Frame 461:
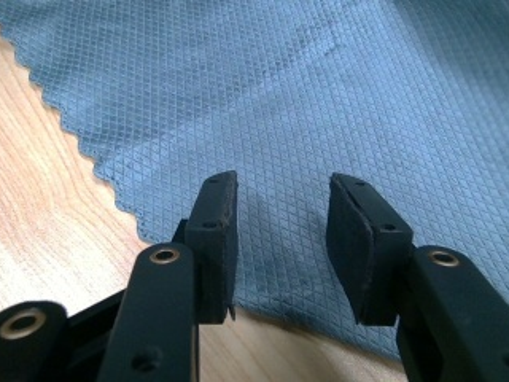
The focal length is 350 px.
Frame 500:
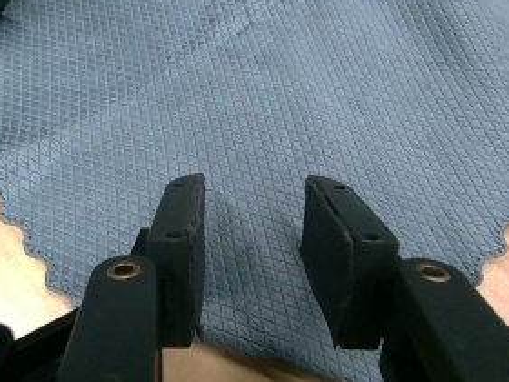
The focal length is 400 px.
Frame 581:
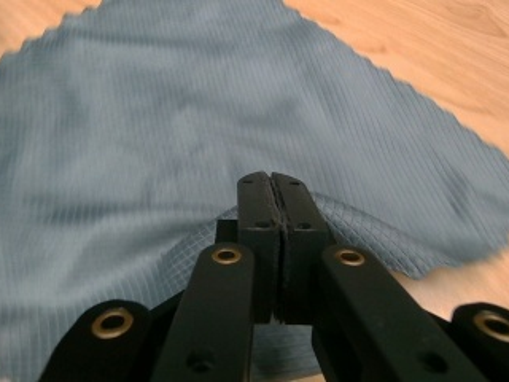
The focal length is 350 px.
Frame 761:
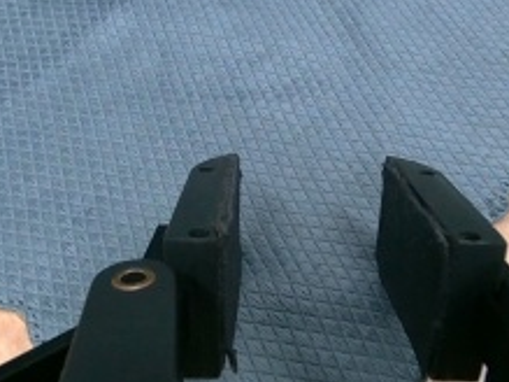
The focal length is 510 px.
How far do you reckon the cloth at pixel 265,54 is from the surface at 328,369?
About 8.3 centimeters

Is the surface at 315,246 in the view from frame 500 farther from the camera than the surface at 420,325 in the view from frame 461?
Yes

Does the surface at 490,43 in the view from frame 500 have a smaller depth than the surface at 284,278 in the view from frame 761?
No

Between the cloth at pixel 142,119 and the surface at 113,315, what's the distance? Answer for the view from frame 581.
About 13.1 centimeters

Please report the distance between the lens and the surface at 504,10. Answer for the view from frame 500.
About 16.2 centimeters

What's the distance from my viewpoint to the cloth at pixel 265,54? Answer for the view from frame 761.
About 13.9 centimeters

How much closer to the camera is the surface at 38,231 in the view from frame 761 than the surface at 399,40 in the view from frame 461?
3.3 centimeters

